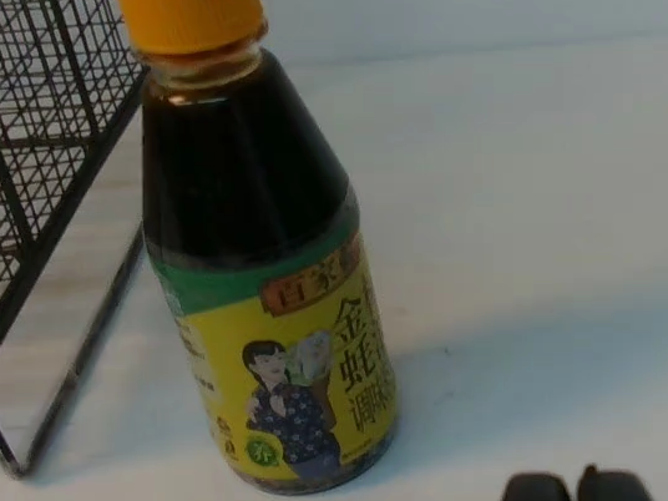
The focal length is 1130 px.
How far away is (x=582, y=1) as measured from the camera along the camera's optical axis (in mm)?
572

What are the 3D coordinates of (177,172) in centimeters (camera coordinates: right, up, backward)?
(-3.6, 1.8, -28.0)

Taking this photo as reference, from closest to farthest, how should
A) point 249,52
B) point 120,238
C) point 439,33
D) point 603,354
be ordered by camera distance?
1. point 249,52
2. point 603,354
3. point 120,238
4. point 439,33

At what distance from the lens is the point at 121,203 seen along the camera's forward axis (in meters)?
0.510

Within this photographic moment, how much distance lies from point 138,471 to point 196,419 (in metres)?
0.025

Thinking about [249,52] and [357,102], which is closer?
[249,52]

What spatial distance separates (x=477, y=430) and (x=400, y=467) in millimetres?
27

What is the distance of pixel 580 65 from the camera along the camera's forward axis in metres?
0.559

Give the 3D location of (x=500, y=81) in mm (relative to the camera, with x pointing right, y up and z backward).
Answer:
(82, 84, -559)

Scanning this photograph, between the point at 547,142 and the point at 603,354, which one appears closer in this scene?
the point at 603,354

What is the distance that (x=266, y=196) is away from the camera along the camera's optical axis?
28.2 cm

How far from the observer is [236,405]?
1.045 ft

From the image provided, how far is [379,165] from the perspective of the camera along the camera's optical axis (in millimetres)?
505

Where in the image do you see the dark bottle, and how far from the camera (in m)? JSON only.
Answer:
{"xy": [258, 218], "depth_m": 0.283}

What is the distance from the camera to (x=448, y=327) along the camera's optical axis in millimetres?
398

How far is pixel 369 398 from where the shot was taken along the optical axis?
1.082ft

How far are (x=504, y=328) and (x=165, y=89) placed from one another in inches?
6.45

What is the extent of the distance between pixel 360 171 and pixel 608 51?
15.8 centimetres
